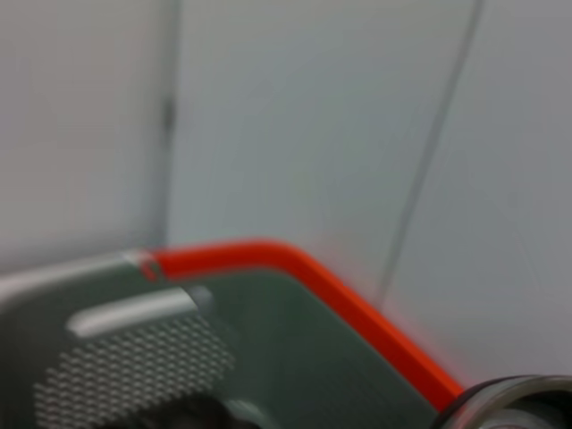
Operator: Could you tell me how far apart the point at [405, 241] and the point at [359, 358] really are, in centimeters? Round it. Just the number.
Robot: 10
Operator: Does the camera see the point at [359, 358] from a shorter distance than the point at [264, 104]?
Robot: Yes
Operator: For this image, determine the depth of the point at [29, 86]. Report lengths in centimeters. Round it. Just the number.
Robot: 58
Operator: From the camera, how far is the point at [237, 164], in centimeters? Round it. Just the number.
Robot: 60
